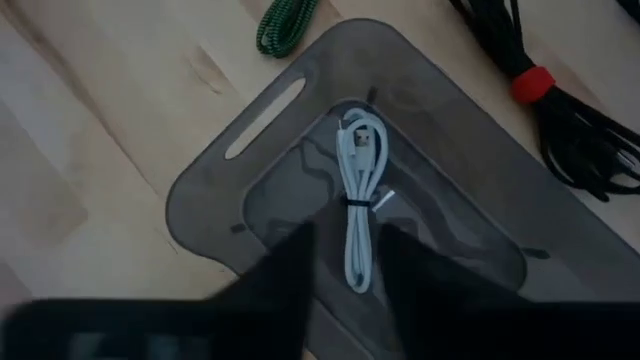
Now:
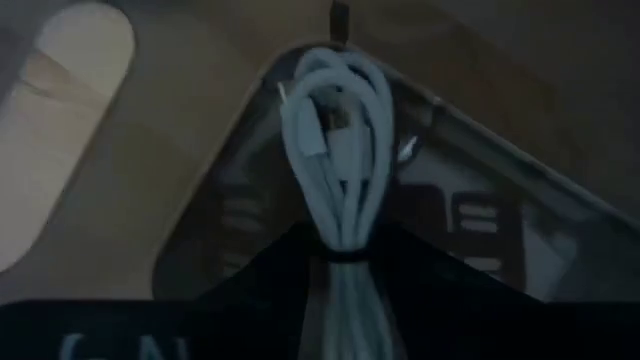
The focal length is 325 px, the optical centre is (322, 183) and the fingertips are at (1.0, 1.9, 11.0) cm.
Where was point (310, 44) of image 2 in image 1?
[355, 101]
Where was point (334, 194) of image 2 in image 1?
[356, 175]
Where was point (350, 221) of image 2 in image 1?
[363, 188]
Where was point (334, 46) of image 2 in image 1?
[366, 106]
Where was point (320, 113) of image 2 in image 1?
[355, 138]
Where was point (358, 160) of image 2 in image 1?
[370, 162]
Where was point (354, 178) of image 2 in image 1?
[367, 169]
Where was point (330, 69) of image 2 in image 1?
[362, 119]
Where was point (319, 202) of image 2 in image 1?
[351, 176]
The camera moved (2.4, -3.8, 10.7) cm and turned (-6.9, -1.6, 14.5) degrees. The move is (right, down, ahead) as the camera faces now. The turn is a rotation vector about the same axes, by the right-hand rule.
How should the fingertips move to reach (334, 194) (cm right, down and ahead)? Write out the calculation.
Match in image 1: (356, 175)
Lens distortion: small
With the camera's turn undone = (356, 175) rotated by (6.9, 1.6, -14.5) degrees = (357, 126)
Disparity in y = 126 − 194 = -68 px
Pixels from centre = 126 − 183 = -57 px
Depth = (focal length × move down − pixels from centre × move ahead) / disparity = (325 × (-3.8) − (-57) × 10.7) / (-68) = (-1235 − (-609.9)) / (-68) = -625.1 / (-68) = 9.2 cm
Right of the camera = (x − centre x) × depth / focal length = (334 − 322) × 9.2 / 325 = 0.3 cm
Down from the camera = (y − centre y) × depth / focal length = (194 − 183) × 9.2 / 325 = 0.3 cm
Offset = (right, down, depth) − fingertips = (0.3, 0.3, 9.2) − (1.0, 1.9, 11.0) = (-0.7, -1.6, -1.8) cm
Between the fingers? no
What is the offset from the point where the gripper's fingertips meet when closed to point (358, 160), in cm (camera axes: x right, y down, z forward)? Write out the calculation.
Match in image 1: (370, 162)
Lens distortion: small
With the camera's turn undone = (370, 162) rotated by (6.9, 1.6, -14.5) degrees = (368, 110)
Disparity in y = 110 − 160 = -50 px
Pixels from centre = 110 − 183 = -73 px
Depth = (focal length × move down − pixels from centre × move ahead) / disparity = (325 × (-3.8) − (-73) × 10.7) / (-50) = (-1235 − (-781.1)) / (-50) = -453.9 / (-50) = 9.1 cm
Right of the camera = (x − centre x) × depth / focal length = (358 − 322) × 9.1 / 325 = 1.0 cm
Down from the camera = (y − centre y) × depth / focal length = (160 − 183) × 9.1 / 325 = -0.6 cm
Offset = (right, down, depth) − fingertips = (1.0, -0.6, 9.1) − (1.0, 1.9, 11.0) = (0.0, -2.5, -1.9) cm
Between the fingers? no
